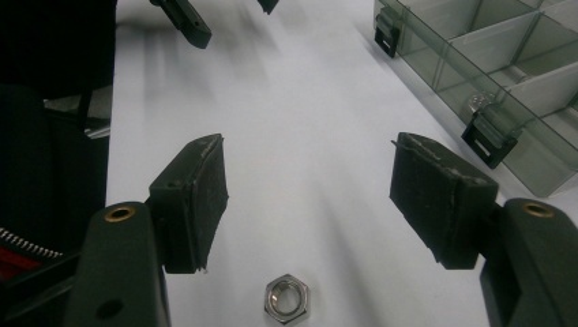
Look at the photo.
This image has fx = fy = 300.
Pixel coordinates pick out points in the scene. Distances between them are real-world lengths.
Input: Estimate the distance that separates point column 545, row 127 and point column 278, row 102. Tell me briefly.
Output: Around 6.4 inches, point to point.
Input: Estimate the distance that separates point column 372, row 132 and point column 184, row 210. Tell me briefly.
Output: Around 6.2 inches, point to point.
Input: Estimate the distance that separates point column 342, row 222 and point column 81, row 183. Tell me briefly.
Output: Around 7.6 inches, point to point.
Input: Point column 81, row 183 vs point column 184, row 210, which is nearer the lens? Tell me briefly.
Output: Point column 184, row 210 is the nearer one.
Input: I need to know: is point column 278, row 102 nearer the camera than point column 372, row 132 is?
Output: Nope
